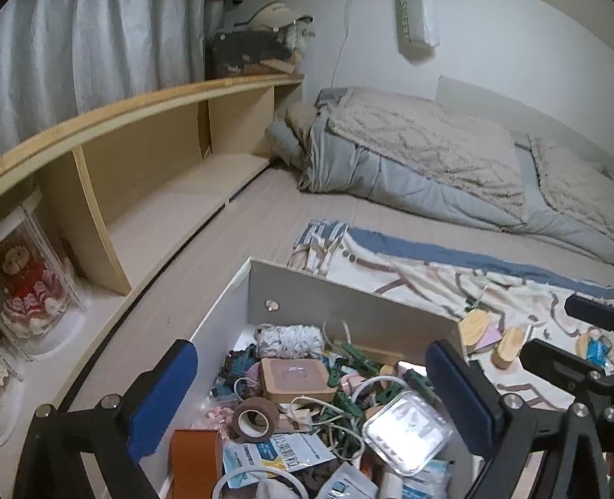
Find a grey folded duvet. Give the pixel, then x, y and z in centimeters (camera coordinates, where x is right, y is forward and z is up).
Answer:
(407, 186), at (28.3, 73.4, 18.0)

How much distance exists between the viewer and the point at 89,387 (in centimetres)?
27.2

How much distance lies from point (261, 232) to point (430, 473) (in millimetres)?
533

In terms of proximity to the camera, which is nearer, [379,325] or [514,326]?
[379,325]

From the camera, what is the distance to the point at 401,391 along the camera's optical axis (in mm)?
262

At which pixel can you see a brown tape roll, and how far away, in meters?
[255, 420], 0.227 meters

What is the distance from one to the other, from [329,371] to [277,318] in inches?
3.98

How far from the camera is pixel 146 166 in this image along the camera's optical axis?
2.170 ft

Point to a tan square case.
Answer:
(295, 376)

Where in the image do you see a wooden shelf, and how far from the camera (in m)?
(166, 170), 0.753 m

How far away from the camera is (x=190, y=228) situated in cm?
54.4

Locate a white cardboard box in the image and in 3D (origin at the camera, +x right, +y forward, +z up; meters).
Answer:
(347, 298), at (0.047, 0.315, -0.056)

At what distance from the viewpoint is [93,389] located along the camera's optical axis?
272 mm

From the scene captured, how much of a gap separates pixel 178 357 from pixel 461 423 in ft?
0.35

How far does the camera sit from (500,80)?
801 mm

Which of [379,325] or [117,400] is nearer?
[117,400]

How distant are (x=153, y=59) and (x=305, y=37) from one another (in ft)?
1.86

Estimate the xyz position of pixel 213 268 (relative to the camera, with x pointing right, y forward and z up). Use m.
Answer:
(-0.174, 0.495, -0.034)

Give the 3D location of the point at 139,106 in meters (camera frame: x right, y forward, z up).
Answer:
(-0.249, 0.319, 0.216)

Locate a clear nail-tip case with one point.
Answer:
(407,428)

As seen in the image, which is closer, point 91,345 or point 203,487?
point 203,487

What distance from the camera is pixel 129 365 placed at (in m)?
0.32

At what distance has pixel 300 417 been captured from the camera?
0.24 meters
